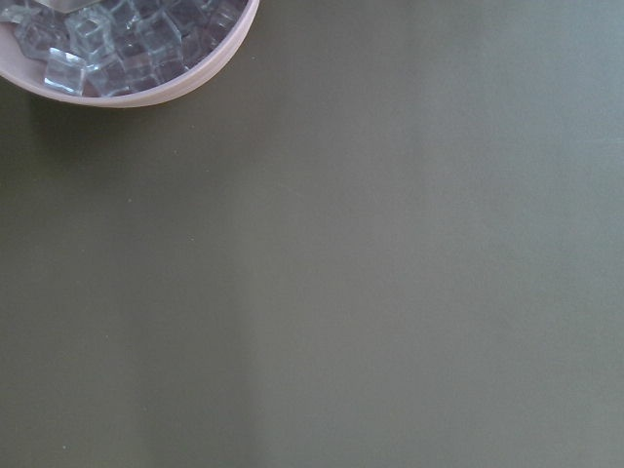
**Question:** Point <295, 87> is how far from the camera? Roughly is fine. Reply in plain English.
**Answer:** Close to 0.35 metres.

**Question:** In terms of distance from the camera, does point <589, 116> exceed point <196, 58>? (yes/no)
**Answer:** yes

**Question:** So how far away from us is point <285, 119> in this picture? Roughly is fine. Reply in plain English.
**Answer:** Around 0.35 metres.

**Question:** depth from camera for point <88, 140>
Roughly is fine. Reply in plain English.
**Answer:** Point <88, 140> sits about 0.35 metres away.

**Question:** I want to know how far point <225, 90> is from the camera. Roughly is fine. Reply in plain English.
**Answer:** Point <225, 90> sits about 0.35 metres away.

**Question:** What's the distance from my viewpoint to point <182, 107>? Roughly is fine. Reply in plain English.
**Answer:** It's about 0.35 metres away.

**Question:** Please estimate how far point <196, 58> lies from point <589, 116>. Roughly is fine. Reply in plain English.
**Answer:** Best guess: 0.30 metres.

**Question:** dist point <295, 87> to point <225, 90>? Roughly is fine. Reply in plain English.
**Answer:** About 0.06 metres apart.

